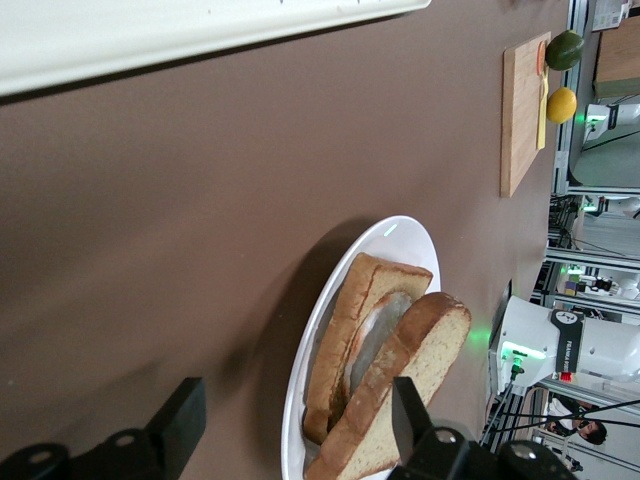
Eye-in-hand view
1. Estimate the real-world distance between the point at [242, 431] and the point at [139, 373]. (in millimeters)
The distance is about 81 millimeters.
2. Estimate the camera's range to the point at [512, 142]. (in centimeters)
Around 63.4 centimeters.
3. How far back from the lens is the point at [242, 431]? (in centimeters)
It's roughly 21.5 centimeters from the lens.
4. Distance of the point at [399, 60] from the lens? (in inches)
About 12.3 inches from the camera.
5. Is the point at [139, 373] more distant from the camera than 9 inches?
Nope
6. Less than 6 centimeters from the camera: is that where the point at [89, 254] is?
Nope
